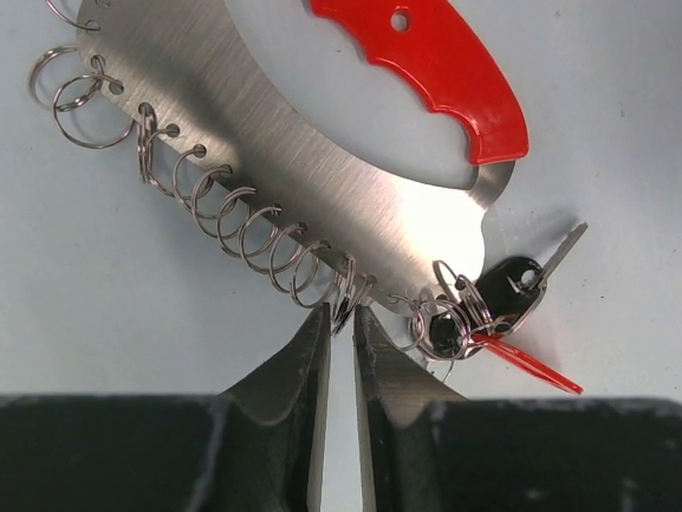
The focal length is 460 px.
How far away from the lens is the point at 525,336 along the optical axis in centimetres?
17.6

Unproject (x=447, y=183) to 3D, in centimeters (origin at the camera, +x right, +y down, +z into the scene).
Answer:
(3.7, -2.5, 16.0)

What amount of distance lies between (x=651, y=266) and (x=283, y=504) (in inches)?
6.75

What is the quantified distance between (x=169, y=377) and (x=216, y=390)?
0.02 metres

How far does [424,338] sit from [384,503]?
0.359 feet

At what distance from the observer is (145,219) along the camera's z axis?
156mm

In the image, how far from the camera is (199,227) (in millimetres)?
157

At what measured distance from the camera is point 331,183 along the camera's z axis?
0.15m

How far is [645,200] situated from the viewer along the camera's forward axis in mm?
167

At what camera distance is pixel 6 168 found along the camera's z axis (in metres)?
0.15

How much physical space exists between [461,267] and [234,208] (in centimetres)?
8.1

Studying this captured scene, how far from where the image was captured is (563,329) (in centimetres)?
17.6

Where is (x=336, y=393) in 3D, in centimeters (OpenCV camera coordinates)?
(-0.2, 5.2, 17.5)

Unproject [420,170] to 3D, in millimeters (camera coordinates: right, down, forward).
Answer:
(27, -29, 158)

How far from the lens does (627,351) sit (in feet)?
0.59

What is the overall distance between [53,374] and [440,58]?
0.17 metres

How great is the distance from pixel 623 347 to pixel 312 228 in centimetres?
13.2

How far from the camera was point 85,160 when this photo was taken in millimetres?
150
